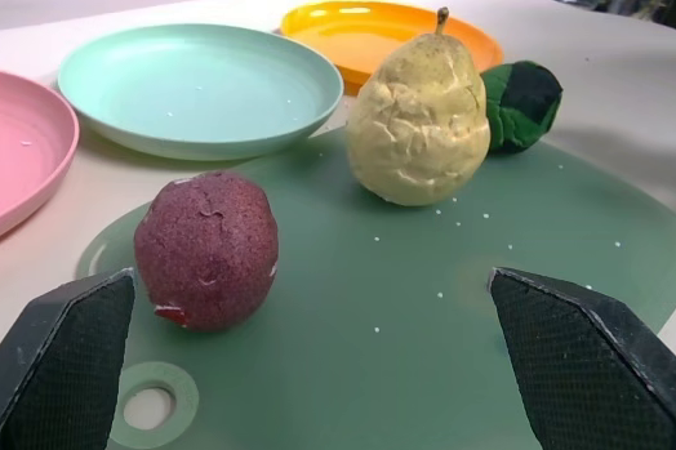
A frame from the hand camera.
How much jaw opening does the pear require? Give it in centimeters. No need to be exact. 8
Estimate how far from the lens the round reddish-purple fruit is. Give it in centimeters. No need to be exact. 18
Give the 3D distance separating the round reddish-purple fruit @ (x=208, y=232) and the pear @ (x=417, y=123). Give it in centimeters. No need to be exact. 12
